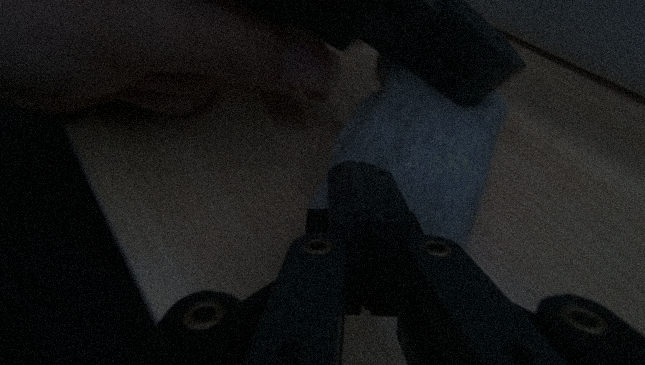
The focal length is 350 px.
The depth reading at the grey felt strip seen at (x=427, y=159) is 101 mm.
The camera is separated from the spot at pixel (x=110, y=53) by 98 mm.
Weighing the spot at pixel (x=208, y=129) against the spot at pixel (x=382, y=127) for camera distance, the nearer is the spot at pixel (x=382, y=127).
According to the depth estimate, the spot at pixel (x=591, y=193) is 130 mm from the camera.
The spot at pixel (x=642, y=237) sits 119 mm from the camera.
